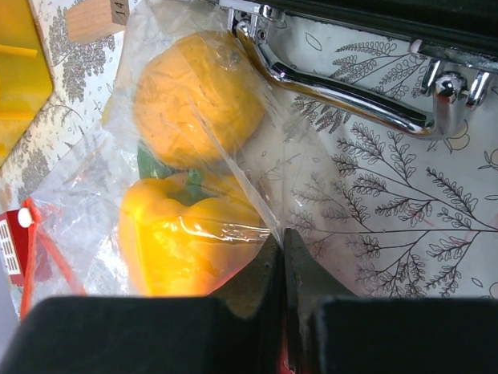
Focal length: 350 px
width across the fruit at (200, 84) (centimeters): 6.6
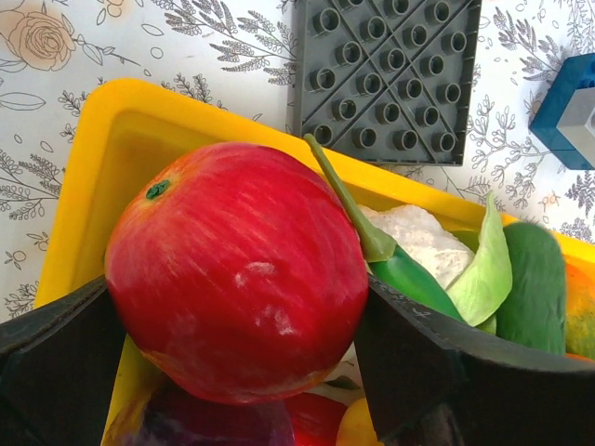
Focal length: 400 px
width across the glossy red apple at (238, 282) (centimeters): 7.2
